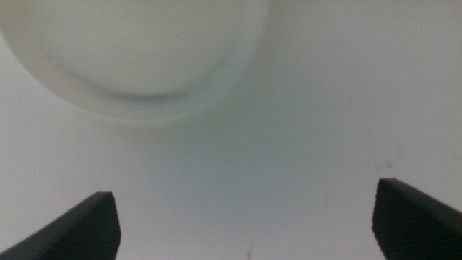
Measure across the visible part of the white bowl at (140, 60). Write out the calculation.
Actual size ≈ 16.4 cm
Edge pixels: (20, 60), (250, 60)
Apparent size = 250 - 20 = 230 px
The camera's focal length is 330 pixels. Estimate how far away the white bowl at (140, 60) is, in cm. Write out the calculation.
Distance from the camera = focal length * actual size / apparent size = 330 * 16.4 / 230 = 23.5 cm
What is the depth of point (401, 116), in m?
0.26
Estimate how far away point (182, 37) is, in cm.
24.1
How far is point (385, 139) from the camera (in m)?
0.26
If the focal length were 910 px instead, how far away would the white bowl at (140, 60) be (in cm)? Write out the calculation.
Distance from the camera = focal length * actual size / apparent size = 910 * 16.4 / 230 = 64.9 cm
